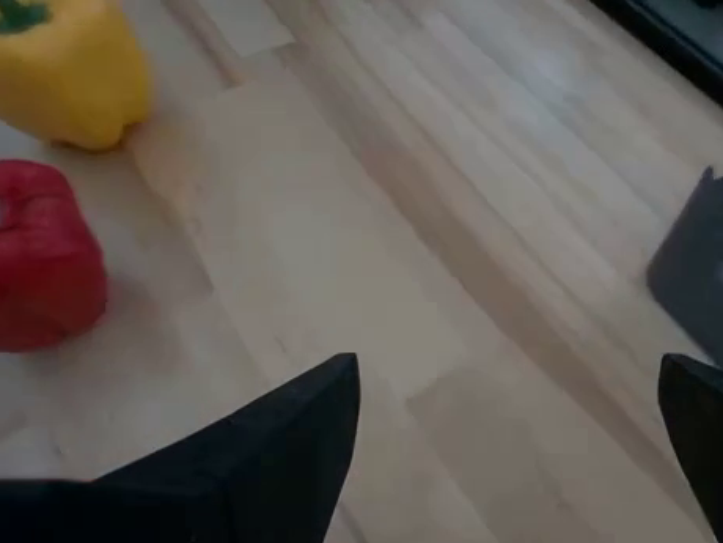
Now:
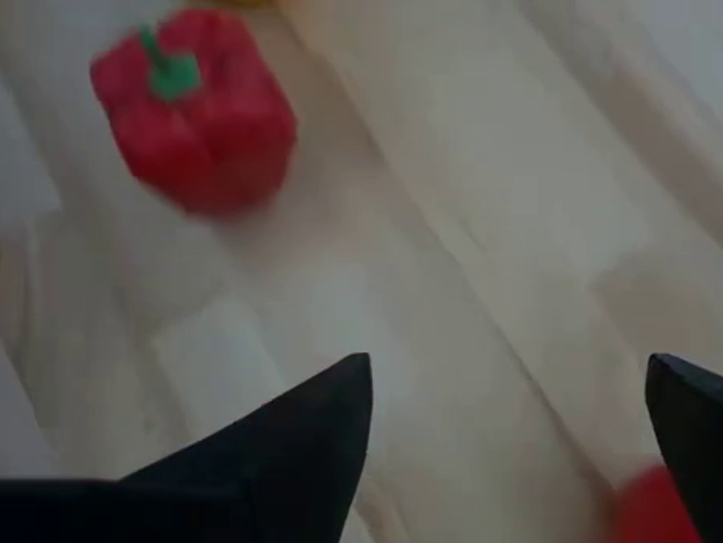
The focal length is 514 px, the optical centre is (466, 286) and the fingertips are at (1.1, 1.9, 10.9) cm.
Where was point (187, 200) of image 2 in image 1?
out of view
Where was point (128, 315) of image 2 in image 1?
out of view
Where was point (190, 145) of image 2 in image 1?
out of view
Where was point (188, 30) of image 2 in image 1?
out of view
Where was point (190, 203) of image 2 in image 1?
out of view
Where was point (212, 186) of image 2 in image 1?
[7, 322]
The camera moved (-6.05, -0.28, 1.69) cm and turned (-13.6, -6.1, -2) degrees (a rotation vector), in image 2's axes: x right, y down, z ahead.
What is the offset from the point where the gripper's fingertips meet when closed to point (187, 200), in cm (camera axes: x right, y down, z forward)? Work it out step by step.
In image 1: out of view, so can't triangulate
Estimated depth ≈ 19.6 cm
Right of the camera = (x - centre x) * depth / focal length = (187 - 466) * 19.6 / 514 = -10.6 cm
Down from the camera = (y - centre y) * depth / focal length = (200 - 286) * 19.6 / 514 = -3.3 cm
Offset = (right, down, depth) - fingertips = (-10.6, -3.3, 19.6) - (1.1, 1.9, 10.9) = (-11.7, -5.2, 8.7) cm
Is that point where the fingertips would close? no
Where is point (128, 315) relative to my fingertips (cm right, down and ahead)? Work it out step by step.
In image 1: out of view, so can't triangulate
Estimated depth ≈ 22.5 cm
Right of the camera ≈ -15.0 cm
Down from the camera ≈ 1.3 cm
Offset = (right, down, depth) - fingertips = (-15.0, 1.3, 22.5) - (1.1, 1.9, 10.9) = (-16.1, -0.6, 11.6) cm
Is that point where the fingertips would close? no
